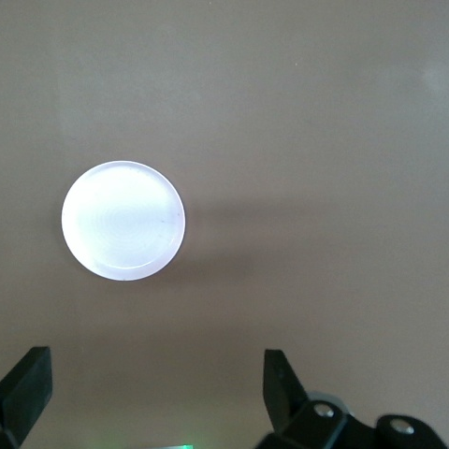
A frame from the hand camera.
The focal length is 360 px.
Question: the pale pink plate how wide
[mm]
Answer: 186mm

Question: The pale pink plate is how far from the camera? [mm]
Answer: 562mm

